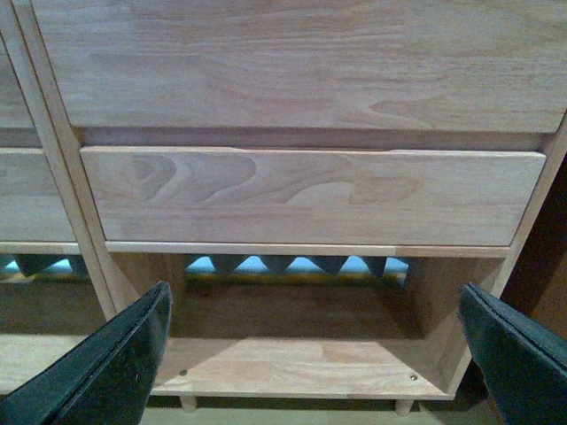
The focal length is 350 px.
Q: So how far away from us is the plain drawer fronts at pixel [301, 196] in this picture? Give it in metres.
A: Roughly 0.443 metres.
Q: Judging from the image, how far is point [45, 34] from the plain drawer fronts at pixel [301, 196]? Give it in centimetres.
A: roughly 31.8 centimetres
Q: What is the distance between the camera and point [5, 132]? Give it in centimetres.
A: Looks like 41.4 centimetres.
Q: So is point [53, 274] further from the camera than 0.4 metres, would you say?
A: Yes.
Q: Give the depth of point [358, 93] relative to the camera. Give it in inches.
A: 14.7 inches or so.
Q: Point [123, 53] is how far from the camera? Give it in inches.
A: It's about 14.0 inches away.
